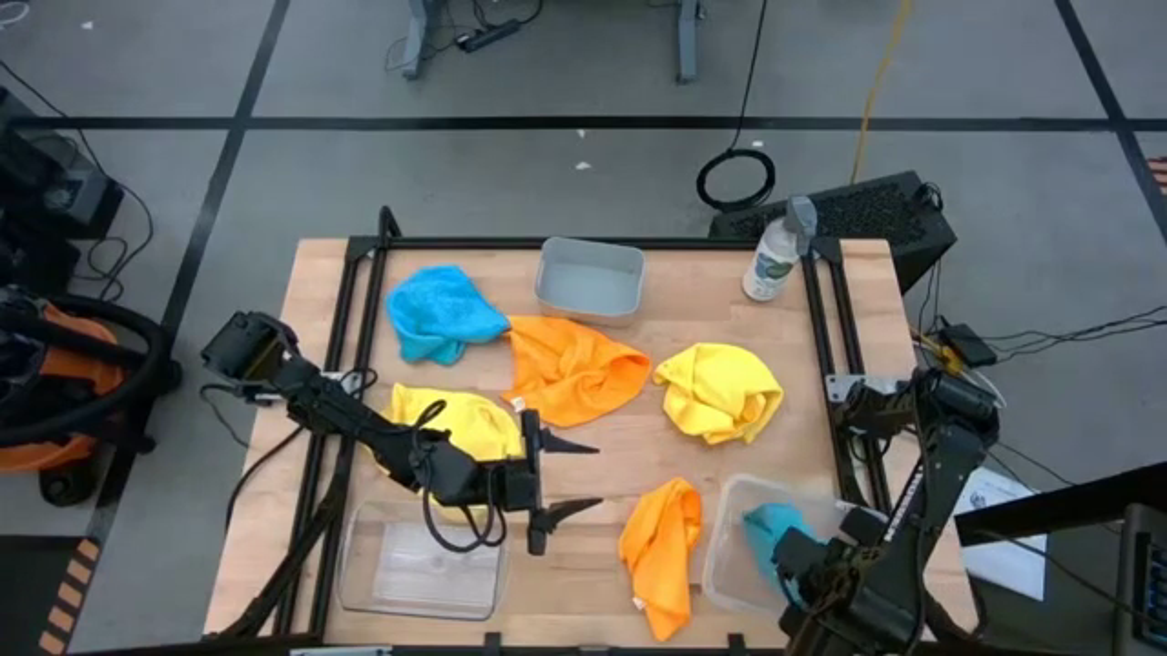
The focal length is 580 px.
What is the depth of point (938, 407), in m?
0.614
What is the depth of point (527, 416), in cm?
72.6
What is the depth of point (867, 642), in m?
0.590
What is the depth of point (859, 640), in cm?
59.1
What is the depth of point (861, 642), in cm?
59.0
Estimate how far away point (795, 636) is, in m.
0.716
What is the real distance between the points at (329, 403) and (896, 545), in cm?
62.9
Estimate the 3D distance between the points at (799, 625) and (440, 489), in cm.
47.3
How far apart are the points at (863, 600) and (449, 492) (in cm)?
43.8
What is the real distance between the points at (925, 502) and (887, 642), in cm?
13.8
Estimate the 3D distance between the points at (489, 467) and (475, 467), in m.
0.023
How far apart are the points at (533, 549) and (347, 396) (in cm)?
29.3
